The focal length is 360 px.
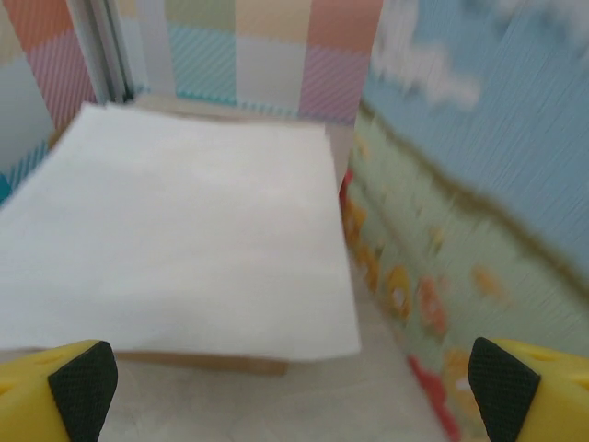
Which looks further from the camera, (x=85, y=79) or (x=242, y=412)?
(x=85, y=79)

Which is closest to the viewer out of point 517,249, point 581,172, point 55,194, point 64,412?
point 64,412

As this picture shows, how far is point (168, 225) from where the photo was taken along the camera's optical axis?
9.16 inches

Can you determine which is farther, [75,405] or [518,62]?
[518,62]

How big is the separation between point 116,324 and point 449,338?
0.18 m

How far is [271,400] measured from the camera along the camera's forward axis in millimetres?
222

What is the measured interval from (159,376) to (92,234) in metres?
0.10

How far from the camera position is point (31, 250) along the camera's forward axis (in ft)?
0.69

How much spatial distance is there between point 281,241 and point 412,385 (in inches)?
5.06

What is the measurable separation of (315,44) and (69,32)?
28.7 cm

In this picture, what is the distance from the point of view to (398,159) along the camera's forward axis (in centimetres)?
22.1

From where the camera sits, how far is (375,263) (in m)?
0.27

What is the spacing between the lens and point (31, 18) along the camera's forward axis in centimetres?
36.0

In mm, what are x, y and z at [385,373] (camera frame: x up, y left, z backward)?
(-101, -64, -240)

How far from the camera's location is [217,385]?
0.23 meters

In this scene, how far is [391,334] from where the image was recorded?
26.1 centimetres

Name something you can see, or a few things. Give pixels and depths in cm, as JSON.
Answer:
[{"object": "flat white bags", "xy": [175, 238], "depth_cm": 22.5}]

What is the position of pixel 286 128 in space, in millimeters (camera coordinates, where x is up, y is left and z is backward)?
(83, 2, -321)
